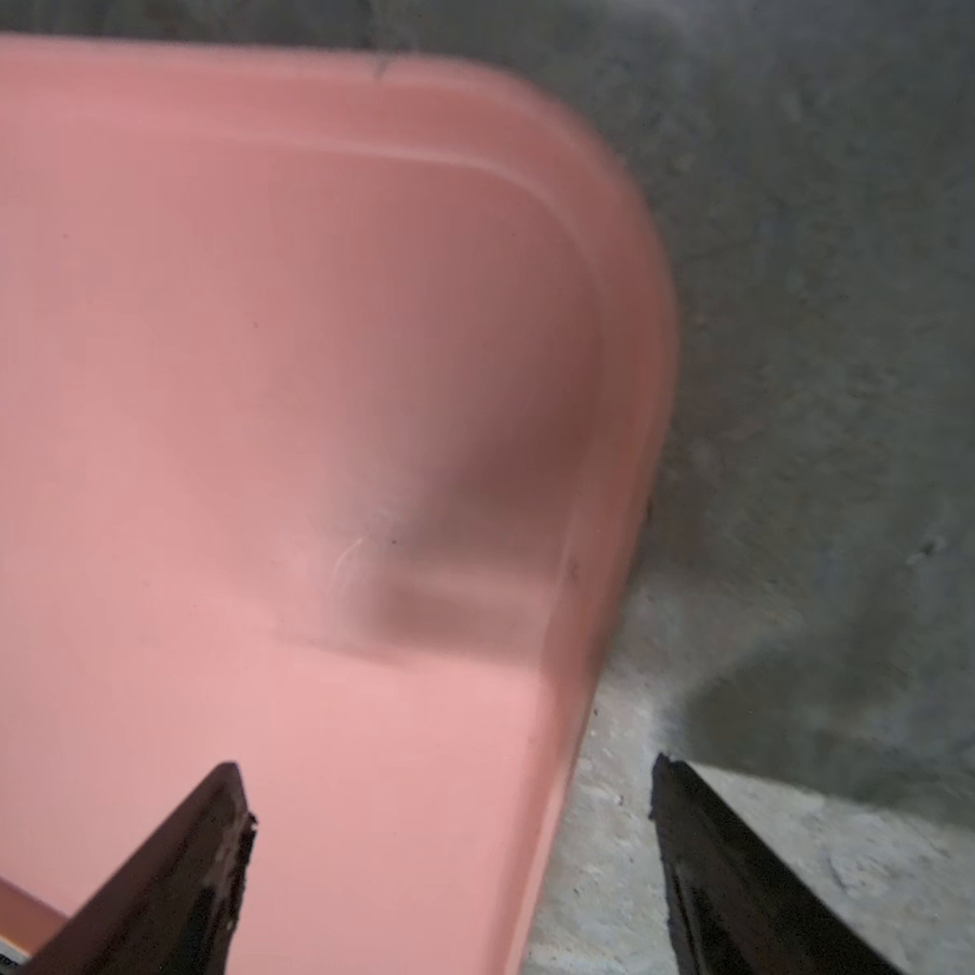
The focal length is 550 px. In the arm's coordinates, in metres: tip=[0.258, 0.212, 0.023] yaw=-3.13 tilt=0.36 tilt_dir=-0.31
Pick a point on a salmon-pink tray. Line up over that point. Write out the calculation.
Salmon-pink tray: at (161, 367)
Spot straight below the gripper: (472, 714)
Gap right in the image ≈ -0.061 m
Gap up in the image ≈ 0.063 m
Image right, in the arm's axes = (cos(yaw), sin(yaw)) = (cos(-3.13), sin(-3.13)) = (-1.000, -0.012)
Image up, in the arm's axes = (-sin(yaw), cos(yaw)) = (0.012, -1.000)
Move = gap right * image right + gap up * image up = -0.061 * (-1.000, -0.012) + 0.063 * (0.012, -1.000) = (0.062, -0.062) m
New position = tip + move = (0.258, 0.212) + (0.062, -0.062) = (0.320, 0.150) m
Length of the move = sqrt(0.062^2 + (-0.062)^2) = 0.088 m
Lined up already (within 0.02 m)? 0.088 >= 0.02, so no
